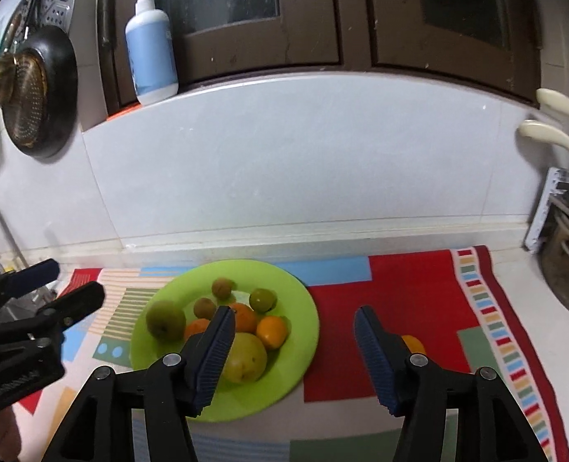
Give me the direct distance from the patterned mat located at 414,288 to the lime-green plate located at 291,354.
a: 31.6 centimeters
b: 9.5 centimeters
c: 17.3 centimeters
c: 17.3 centimeters
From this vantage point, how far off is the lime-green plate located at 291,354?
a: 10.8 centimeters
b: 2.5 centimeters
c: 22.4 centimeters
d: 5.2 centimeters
c: 22.4 centimeters
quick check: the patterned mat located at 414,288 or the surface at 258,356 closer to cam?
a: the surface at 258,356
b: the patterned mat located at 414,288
a: the surface at 258,356
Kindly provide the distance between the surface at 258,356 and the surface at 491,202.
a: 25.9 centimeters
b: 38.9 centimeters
b: 38.9 centimeters
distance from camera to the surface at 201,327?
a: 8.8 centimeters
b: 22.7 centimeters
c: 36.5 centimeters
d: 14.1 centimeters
b: 22.7 centimeters
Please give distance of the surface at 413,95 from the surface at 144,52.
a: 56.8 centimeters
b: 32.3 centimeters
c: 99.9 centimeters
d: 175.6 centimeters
b: 32.3 centimeters
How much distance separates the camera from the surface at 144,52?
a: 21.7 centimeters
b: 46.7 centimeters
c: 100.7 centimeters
a: 21.7 centimeters
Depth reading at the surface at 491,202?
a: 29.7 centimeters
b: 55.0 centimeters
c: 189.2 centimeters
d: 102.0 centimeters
a: 29.7 centimeters
